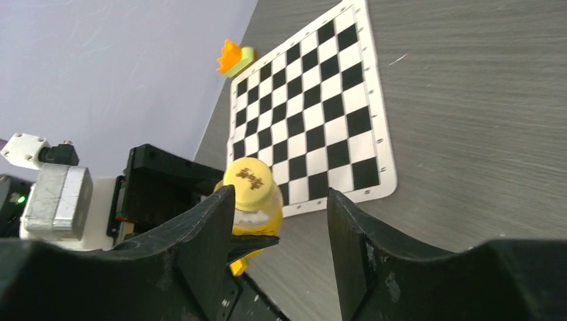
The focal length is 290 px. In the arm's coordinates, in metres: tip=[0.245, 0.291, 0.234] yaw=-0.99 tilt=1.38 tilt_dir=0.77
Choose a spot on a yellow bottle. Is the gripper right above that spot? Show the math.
Yellow bottle: at (259, 193)
Where the gripper would land: (431, 241)
Gap right in the picture ≈ -0.021 m
Gap up in the picture ≈ 0.005 m
Picture right, in the arm's axes = (cos(yaw), sin(yaw)) = (cos(-0.99), sin(-0.99)) = (0.549, -0.836)
Picture up, in the arm's axes = (-sin(yaw), cos(yaw)) = (0.836, 0.549)
Move = gap right · picture right + gap up · picture up = -0.021 · (0.549, -0.836) + 0.005 · (0.836, 0.549) = (-0.007, 0.020) m
Goal = tip + move = (0.245, 0.291) + (-0.007, 0.020) = (0.238, 0.311) m
Length of the move = √((-0.007)² + 0.020²) = 0.021 m
Lined up (within 0.02 m)? 0.021 ≥ 0.02, so no
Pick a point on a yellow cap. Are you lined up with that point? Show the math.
Yellow cap: at (249, 173)
Where the gripper would land: (431, 241)
Gap right in the picture ≈ -0.025 m
Gap up in the picture ≈ 0.017 m
Picture right, in the arm's axes = (cos(yaw), sin(yaw)) = (cos(-0.99), sin(-0.99)) = (0.549, -0.836)
Picture up, in the arm's axes = (-sin(yaw), cos(yaw)) = (0.836, 0.549)
Move = gap right · picture right + gap up · picture up = -0.025 · (0.549, -0.836) + 0.017 · (0.836, 0.549) = (0.000, 0.030) m
Goal = tip + move = (0.245, 0.291) + (0.000, 0.030) = (0.245, 0.321) m
Length of the move = √(0.000² + 0.030²) = 0.030 m
Lined up (within 0.02 m)? 0.030 ≥ 0.02, so no
